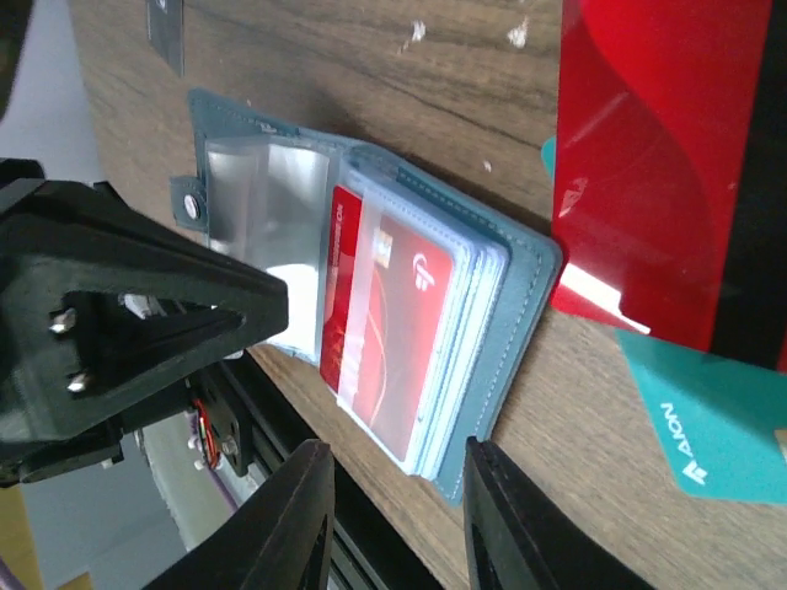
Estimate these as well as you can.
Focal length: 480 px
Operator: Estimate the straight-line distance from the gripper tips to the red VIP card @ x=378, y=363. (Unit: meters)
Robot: 0.072 meters.
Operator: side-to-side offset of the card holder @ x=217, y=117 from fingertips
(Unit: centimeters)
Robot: Left by 7.0 centimeters.
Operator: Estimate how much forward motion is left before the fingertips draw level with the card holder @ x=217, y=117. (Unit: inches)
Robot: 4.8 inches.
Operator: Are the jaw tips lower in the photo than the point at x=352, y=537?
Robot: No.
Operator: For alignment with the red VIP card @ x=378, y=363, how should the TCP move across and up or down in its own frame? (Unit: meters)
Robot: Left by 0.007 meters, down by 0.020 meters.
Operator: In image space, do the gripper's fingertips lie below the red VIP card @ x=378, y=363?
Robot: Yes.
